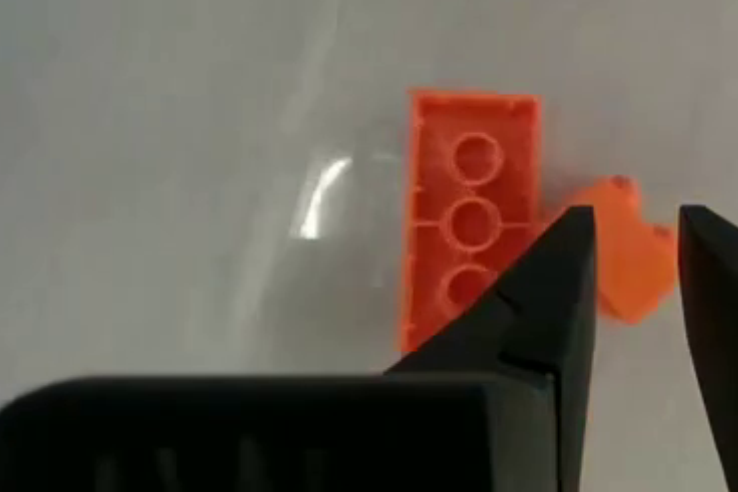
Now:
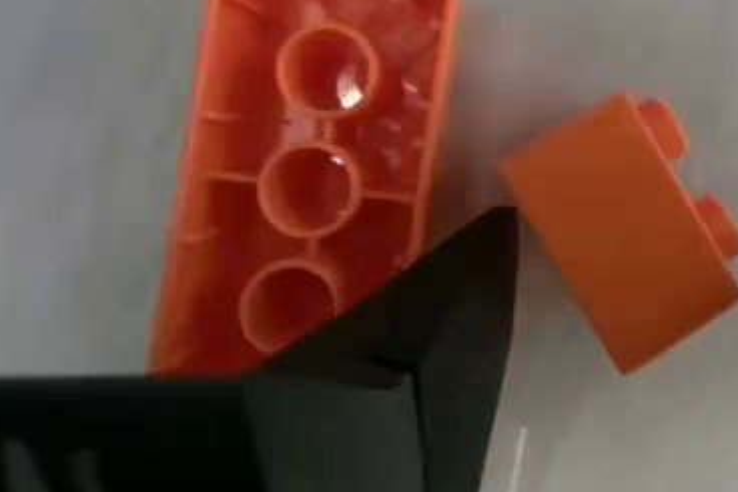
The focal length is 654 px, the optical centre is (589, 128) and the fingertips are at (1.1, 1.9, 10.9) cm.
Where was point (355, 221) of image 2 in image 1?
[499, 240]
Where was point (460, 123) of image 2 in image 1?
[545, 183]
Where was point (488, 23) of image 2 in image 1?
[556, 124]
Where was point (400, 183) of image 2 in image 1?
[519, 216]
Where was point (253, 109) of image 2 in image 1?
[437, 183]
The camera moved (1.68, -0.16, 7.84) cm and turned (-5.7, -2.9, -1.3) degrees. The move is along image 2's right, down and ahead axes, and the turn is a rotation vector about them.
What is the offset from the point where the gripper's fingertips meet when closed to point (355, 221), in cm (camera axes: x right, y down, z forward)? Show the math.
In image 1: (499, 240)
Lens distortion: small
With the camera's turn undone = (499, 240) rotated by (5.7, 2.9, 1.3) degrees = (532, 172)
Shift in x = 532 − 355 = 177 px
Pixels from centre = 532 − 589 = -57 px
Depth = (focal length × move right − pixels from centre × move ahead) ÷ shift = (654 × 1.68 − (-57) × 7.84) ÷ 177 = (1098.72 − (-446.88)) ÷ 177 = 1545.6 ÷ 177 = 8.7 cm
Right of the camera = (x − centre x) × depth ÷ focal length = (355 − 589) × 8.7 ÷ 654 = -3.1 cm
Down from the camera = (y − centre y) × depth ÷ focal length = (221 − 128) × 8.7 ÷ 654 = 1.2 cm
Offset = (right, down, depth) − fingertips = (-3.1, 1.2, 8.7) − (1.1, 1.9, 10.9) = (-4.2, -0.7, -2.2) cm
Between the fingers? maybe
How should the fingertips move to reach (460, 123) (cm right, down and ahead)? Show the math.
In image 1: (545, 183)
Lens distortion: small
With the camera's turn undone = (545, 183) rotated by (5.7, 2.9, 1.3) degrees = (578, 117)
Shift in x = 578 − 460 = 118 px
Pixels from centre = 578 − 589 = -11 px
Depth = (focal length × move right − pixels from centre × move ahead) ÷ shift = (654 × 1.68 − (-11) × 7.84) ÷ 118 = (1098.72 − (-86.24)) ÷ 118 = 1184.96 ÷ 118 = 10.0 cm
Right of the camera = (x − centre x) × depth ÷ focal length = (460 − 589) × 10.0 ÷ 654 = -2.0 cm
Down from the camera = (y − centre y) × depth ÷ focal length = (123 − 128) × 10.0 ÷ 654 = -0.1 cm
Offset = (right, down, depth) − fingertips = (-2.0, -0.1, 10.0) − (1.1, 1.9, 10.9) = (-3.1, -2.0, -0.9) cm
Between the fingers? no
